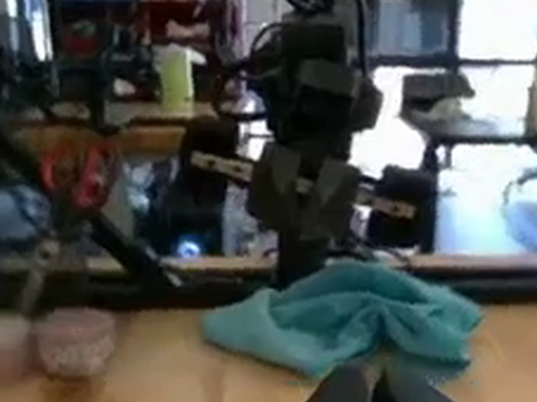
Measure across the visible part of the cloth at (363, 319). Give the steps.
True span ≈ 23.9 cm
Edge pixels: (202, 322), (481, 317)
Apparent span = √((481 - 202)² + (322 - 317)²) = 279 px
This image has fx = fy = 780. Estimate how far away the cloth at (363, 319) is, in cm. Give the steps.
Depth = focal length × true span / apparent span = 780 × 23.9 / 279 = 66.8 cm
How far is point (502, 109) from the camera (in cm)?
254.4
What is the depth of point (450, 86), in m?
2.73
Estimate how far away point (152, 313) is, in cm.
73.0
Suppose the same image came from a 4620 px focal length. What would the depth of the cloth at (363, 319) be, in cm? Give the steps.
Depth = focal length × true span / apparent span = 4620 × 23.9 / 279 = 395.8 cm
